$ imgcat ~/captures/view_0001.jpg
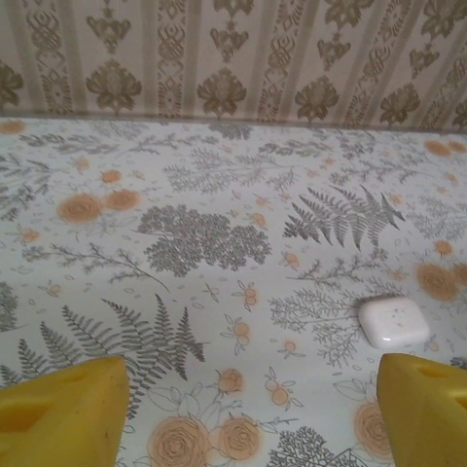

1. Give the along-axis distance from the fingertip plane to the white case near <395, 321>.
Approx. 188 millimetres.
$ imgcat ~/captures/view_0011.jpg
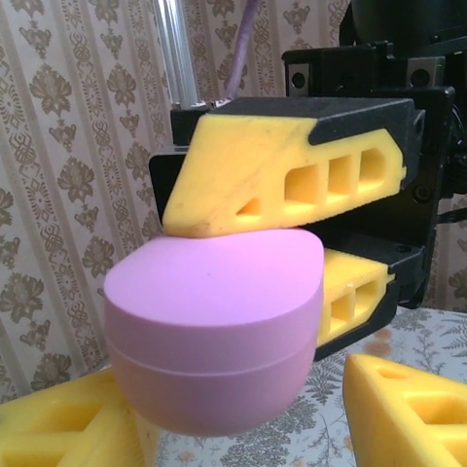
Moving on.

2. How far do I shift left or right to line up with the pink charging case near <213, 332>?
Probably 6 millimetres to the left.
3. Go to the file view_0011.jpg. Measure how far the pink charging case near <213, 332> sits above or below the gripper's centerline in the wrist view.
Moving 35 millimetres up aligns it.
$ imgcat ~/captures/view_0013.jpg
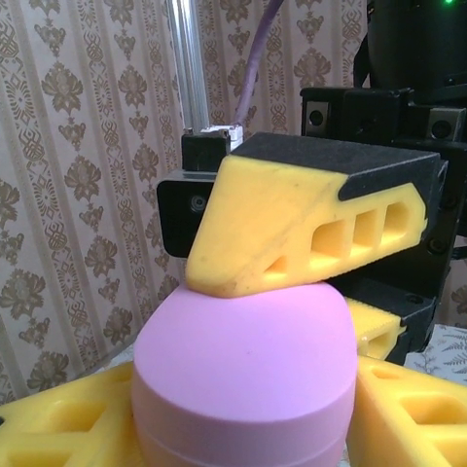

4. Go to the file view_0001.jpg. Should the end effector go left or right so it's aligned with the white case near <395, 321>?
Right, I think.
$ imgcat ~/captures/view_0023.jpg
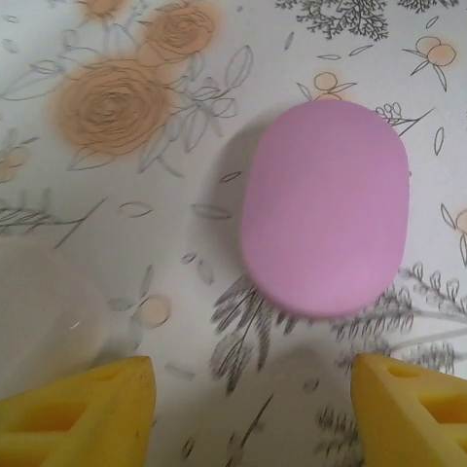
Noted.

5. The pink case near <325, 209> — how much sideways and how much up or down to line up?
I'd say 18 millimetres to the right and 37 millimetres up.
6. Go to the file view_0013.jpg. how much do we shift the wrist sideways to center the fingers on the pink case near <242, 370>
Looks like 2 millimetres to the left.
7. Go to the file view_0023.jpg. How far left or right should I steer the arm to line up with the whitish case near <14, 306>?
Just about 59 millimetres to the left.
